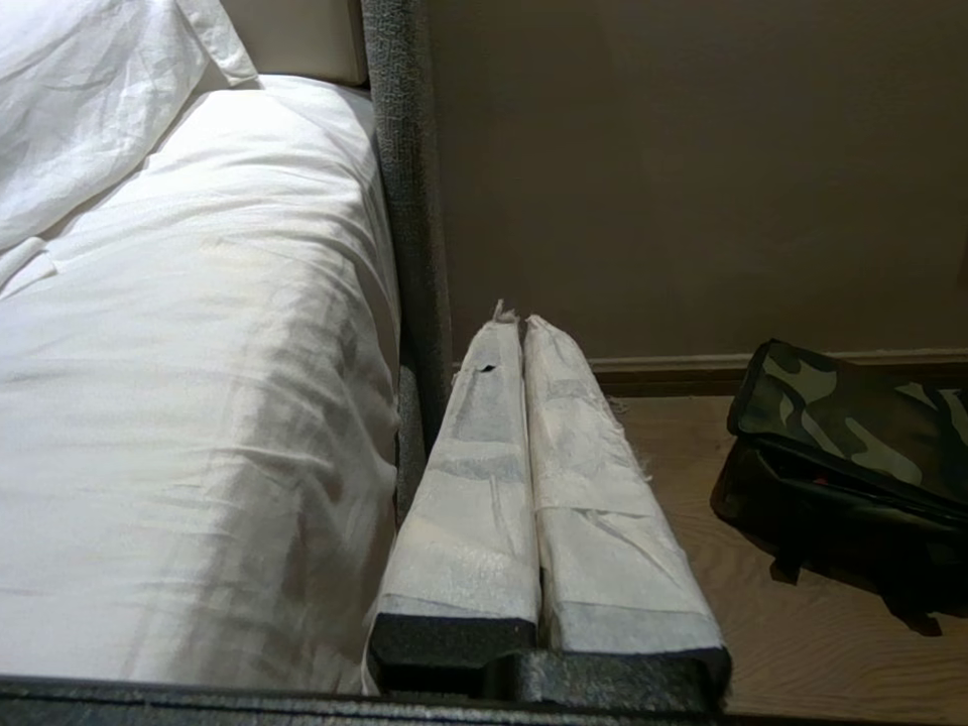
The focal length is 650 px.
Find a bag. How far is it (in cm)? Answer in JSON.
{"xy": [884, 482], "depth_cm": 74.7}
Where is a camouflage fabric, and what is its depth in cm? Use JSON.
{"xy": [912, 437], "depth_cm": 77.9}
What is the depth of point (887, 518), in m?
0.74
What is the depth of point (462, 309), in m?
1.01
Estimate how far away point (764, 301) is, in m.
0.99
